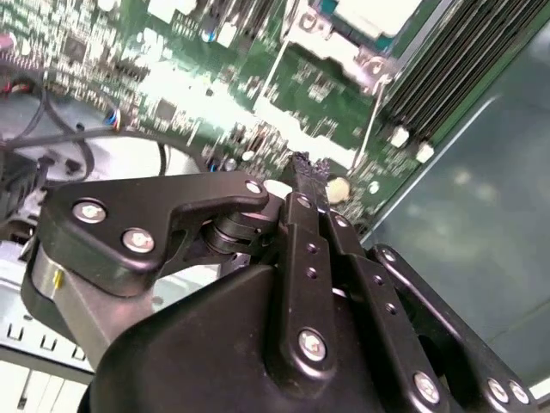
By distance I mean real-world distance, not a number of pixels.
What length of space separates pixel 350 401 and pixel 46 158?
0.263 metres

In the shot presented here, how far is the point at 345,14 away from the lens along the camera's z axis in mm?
177

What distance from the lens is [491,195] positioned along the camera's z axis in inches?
7.38

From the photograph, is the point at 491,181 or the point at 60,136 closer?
the point at 491,181

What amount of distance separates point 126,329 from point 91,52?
190mm

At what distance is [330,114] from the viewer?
0.213m

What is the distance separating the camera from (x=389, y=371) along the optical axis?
0.221 feet

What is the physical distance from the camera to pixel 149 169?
0.248 metres

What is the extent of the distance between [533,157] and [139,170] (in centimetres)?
23.9

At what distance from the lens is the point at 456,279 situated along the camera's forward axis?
0.230 m

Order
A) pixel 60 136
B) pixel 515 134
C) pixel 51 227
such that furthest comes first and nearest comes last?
pixel 60 136, pixel 515 134, pixel 51 227

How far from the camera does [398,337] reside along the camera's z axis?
75mm

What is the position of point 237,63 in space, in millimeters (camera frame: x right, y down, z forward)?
(-21, -82, 197)

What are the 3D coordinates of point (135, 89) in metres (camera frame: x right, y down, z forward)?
(-0.084, -0.070, 0.205)

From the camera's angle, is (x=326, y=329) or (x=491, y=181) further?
(x=491, y=181)

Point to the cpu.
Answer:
(374,13)

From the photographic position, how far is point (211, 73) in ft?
0.658

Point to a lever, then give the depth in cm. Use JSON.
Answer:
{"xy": [371, 120], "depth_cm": 21.2}

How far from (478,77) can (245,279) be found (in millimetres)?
197
